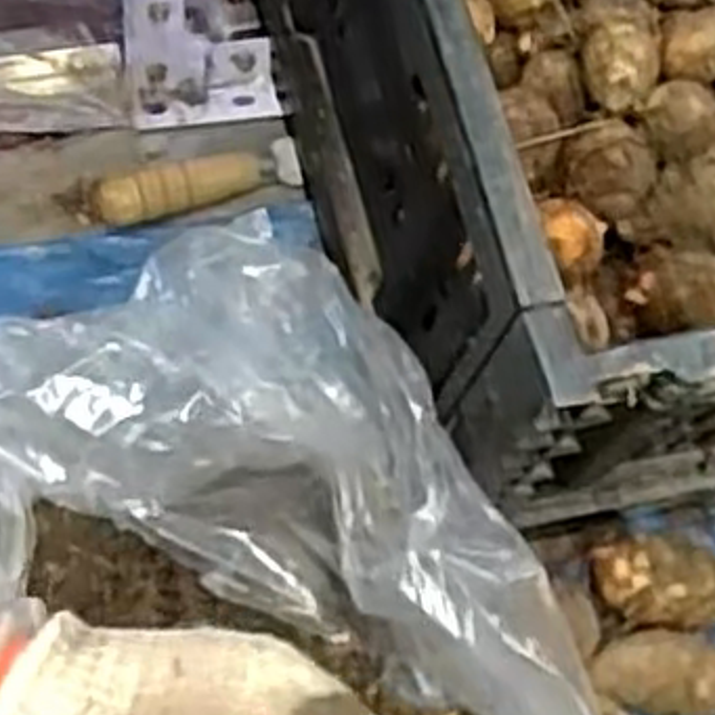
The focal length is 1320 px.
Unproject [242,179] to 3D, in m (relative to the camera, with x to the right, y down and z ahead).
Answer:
(-0.063, -0.097, 0.719)

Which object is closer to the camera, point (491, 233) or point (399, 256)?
point (491, 233)

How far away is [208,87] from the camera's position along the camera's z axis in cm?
75.7

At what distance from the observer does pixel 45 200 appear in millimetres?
703

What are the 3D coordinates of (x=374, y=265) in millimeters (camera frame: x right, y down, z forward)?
(8, -46, 656)

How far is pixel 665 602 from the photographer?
61.1cm

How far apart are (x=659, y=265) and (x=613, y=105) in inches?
2.99

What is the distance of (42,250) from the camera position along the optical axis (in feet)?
2.258

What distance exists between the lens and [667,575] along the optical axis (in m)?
0.610

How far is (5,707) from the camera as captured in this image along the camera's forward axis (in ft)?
1.131

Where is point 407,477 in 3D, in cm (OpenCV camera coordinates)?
(1.9, 4.7, 55.3)

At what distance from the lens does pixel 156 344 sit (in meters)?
0.573

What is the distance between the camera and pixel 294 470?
0.580m

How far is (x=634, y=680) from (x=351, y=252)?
0.230 m

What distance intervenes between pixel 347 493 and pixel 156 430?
3.27 inches

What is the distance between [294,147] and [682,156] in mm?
220

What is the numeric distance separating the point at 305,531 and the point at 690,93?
0.261m

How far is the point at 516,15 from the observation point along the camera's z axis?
0.644 m
